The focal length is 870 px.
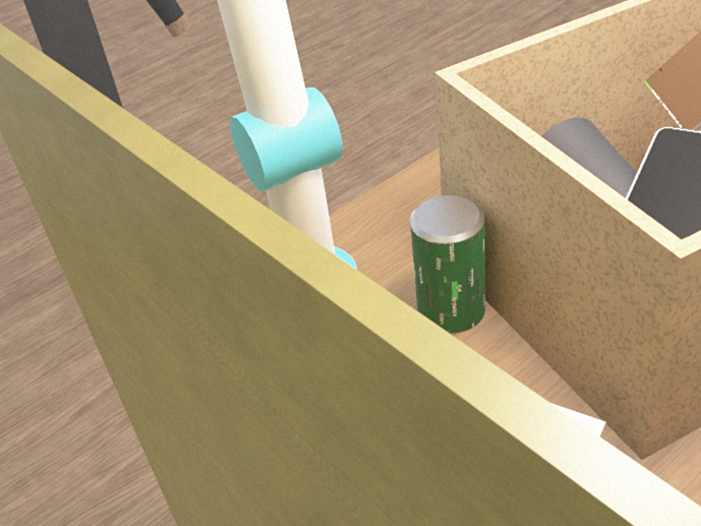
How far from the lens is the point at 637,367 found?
0.655 metres

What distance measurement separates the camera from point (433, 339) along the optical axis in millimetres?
343

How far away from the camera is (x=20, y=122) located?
0.630 meters

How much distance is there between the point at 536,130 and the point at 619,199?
257 millimetres

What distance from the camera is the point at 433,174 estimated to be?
1.025 m

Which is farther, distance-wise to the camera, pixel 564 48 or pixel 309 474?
pixel 564 48

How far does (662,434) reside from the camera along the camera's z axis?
0.695 m

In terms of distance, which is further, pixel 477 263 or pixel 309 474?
pixel 477 263

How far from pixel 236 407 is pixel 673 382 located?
0.327 m

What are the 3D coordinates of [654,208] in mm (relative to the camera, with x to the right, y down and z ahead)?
(245, -44, 699)

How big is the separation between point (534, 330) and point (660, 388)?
0.157 m

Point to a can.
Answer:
(449, 261)

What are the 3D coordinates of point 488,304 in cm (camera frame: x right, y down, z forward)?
(13.6, 4.1, 85.4)

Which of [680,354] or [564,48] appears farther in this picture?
[564,48]

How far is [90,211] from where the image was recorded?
607 millimetres

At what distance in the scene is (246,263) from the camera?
1.383 feet

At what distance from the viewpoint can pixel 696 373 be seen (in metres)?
0.662

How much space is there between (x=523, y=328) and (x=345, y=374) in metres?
0.441
